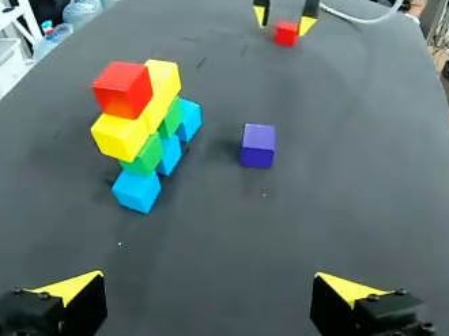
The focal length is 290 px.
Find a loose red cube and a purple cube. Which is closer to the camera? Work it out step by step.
Loose red cube: at (286, 34), depth ≈ 39.1 cm
Purple cube: at (257, 144), depth ≈ 25.9 cm
Comparison: 25.9 < 39.1
Answer: purple cube
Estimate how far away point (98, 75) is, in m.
0.385
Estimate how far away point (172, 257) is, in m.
0.233
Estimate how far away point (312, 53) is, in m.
0.396
